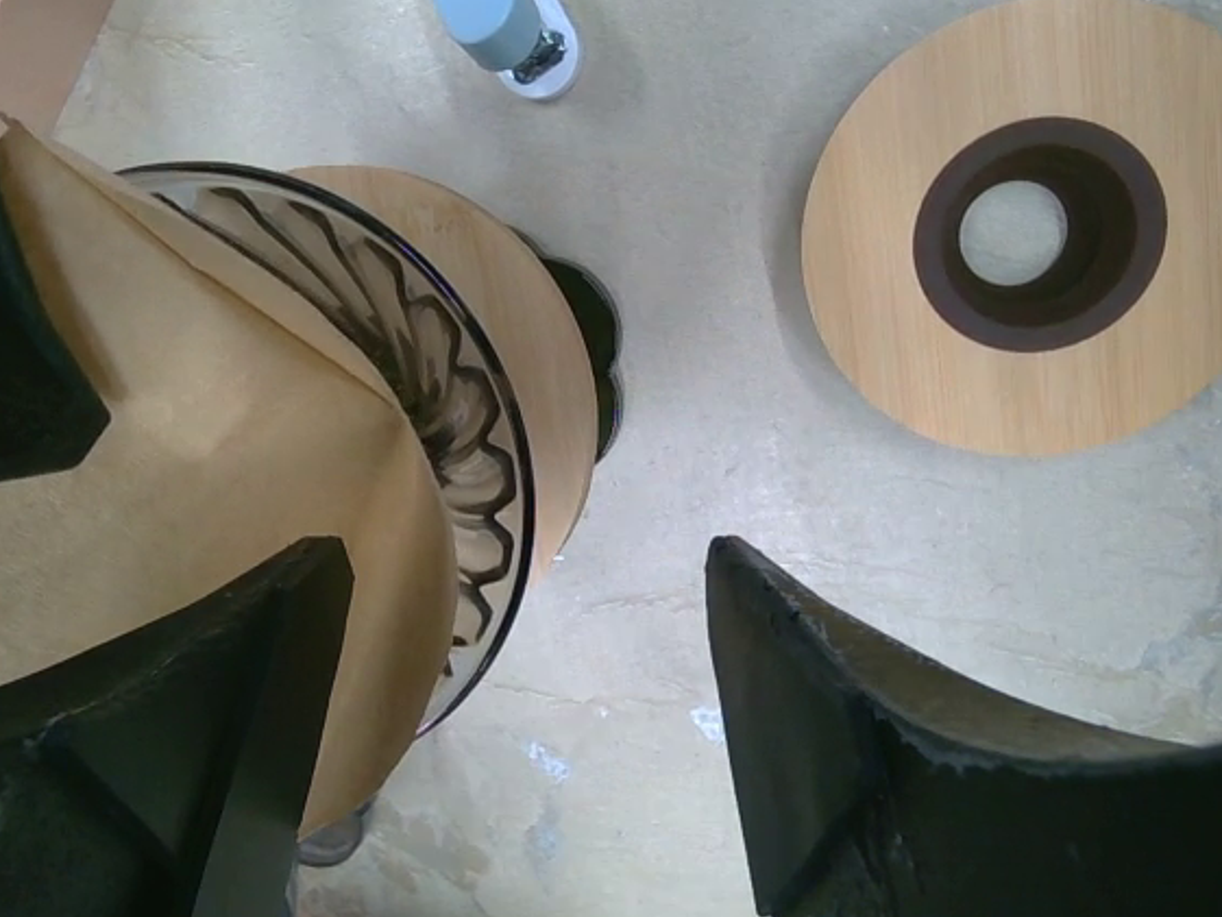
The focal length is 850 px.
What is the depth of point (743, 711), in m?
0.119
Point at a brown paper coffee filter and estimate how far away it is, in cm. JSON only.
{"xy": [258, 436], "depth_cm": 14.5}
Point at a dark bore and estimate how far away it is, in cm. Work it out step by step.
Position in the image: (1094, 170)
Edge pixels: (1041, 118), (1041, 349)
Apparent size = 349 - 118 = 231 px
True size: about 6.0 cm
Distance from the camera = focal length * true size / apparent size = 850 * 6.0 / 231 = 22.1 cm
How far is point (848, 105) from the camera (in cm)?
24.8
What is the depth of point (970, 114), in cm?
21.9
